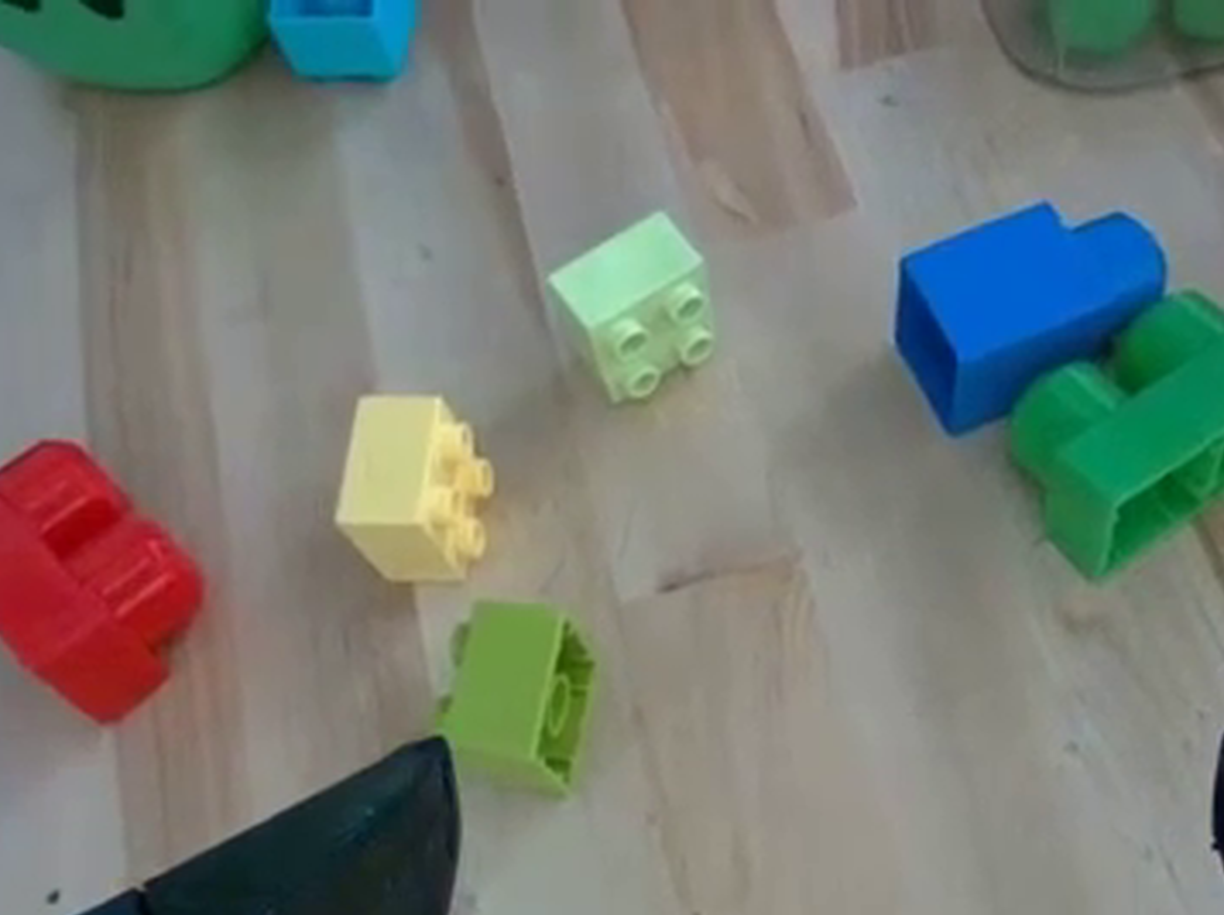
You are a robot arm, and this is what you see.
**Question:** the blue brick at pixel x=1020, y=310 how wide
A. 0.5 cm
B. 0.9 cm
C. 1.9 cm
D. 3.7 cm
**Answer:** D

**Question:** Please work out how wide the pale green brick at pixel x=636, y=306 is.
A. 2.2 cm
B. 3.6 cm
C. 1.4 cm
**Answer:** B

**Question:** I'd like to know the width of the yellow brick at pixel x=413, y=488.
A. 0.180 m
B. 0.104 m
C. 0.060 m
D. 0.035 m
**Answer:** D

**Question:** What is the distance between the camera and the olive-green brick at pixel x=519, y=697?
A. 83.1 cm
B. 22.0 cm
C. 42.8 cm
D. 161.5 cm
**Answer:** B

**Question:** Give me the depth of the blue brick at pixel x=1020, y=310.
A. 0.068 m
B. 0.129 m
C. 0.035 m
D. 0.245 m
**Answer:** D

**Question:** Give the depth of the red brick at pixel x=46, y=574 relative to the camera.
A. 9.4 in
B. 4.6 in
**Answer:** A

